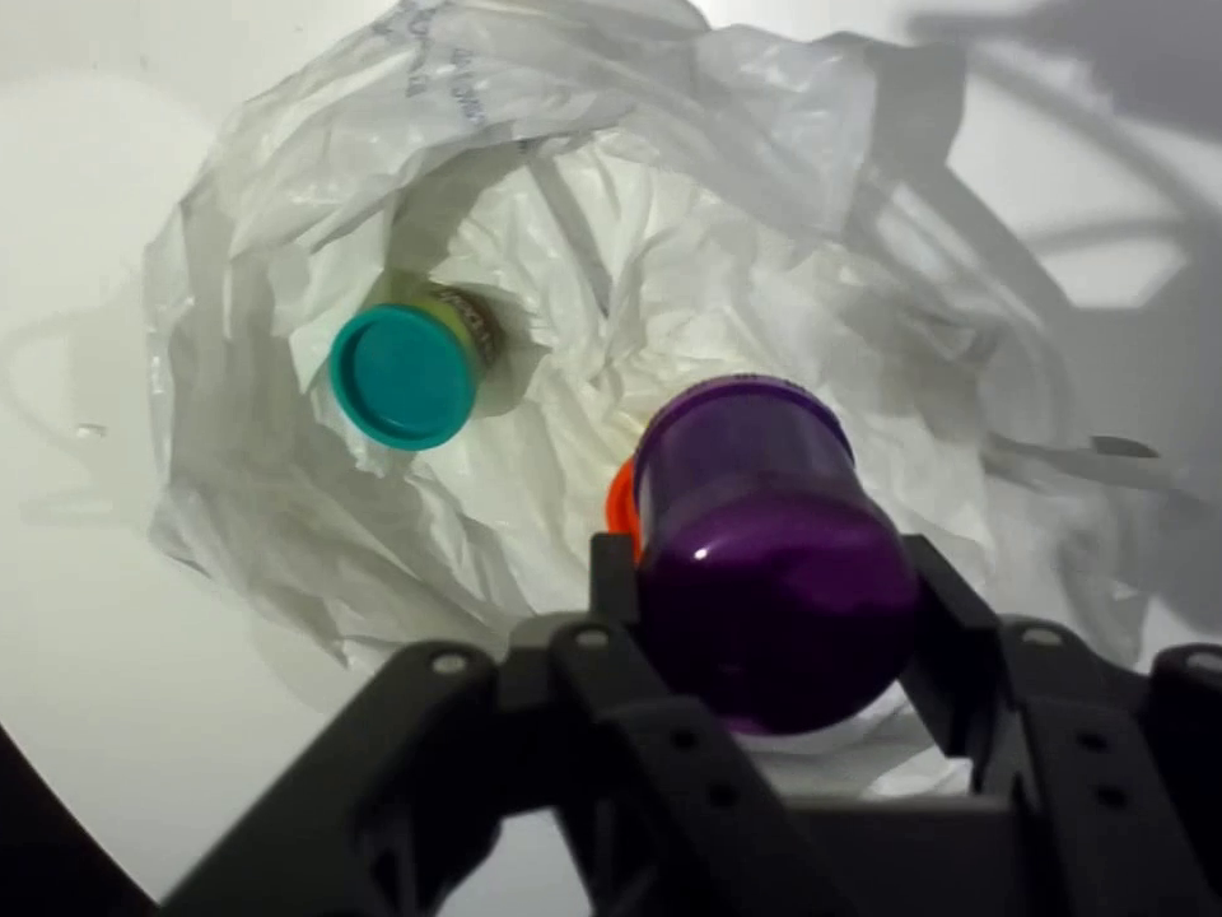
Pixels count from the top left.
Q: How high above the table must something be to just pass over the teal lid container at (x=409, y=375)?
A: approx. 0.056m
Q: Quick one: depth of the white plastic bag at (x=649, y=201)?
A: approx. 0.314m
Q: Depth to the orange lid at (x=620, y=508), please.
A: approx. 0.316m
